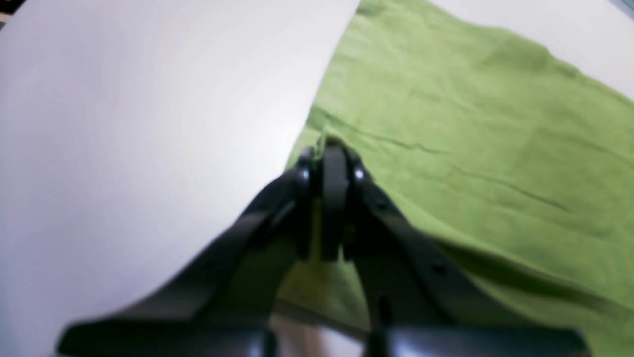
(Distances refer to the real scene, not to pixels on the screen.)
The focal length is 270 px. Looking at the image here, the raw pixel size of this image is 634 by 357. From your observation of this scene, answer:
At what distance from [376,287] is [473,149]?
16.0 cm

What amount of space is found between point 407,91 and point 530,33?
0.16 m

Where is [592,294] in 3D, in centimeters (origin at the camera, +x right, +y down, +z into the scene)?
(17.3, 7.2, 16.8)

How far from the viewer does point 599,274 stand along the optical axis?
0.568 ft

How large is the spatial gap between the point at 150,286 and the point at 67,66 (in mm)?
186

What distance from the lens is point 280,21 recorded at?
0.797 ft

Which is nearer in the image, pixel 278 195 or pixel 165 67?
pixel 278 195

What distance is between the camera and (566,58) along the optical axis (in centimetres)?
24.5

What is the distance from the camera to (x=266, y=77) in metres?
0.21

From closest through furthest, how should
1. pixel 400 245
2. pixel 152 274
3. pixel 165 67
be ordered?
pixel 400 245
pixel 152 274
pixel 165 67

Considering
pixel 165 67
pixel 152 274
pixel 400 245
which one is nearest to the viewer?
pixel 400 245

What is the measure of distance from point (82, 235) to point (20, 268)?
0.03 m

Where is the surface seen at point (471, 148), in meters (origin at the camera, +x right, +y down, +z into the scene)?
(0.110, -0.024, 0.199)

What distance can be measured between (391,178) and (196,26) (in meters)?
0.21

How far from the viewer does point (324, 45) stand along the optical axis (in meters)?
0.23

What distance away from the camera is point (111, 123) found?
0.18 m

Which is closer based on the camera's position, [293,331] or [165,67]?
[293,331]

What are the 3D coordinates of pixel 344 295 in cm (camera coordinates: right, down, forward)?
(1.2, 6.4, 15.0)

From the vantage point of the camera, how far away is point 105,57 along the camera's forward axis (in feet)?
0.68

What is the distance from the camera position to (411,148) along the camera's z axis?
0.19m

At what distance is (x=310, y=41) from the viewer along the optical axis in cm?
23.4

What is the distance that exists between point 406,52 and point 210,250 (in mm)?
229
